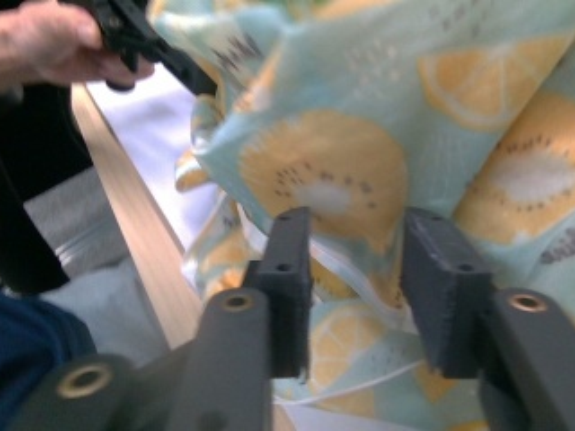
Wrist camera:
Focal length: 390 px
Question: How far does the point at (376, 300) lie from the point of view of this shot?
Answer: 4.8 inches from the camera.

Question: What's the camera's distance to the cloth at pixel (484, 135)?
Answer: Roughly 3.7 inches from the viewpoint.

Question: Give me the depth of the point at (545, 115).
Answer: That's 3.6 inches.

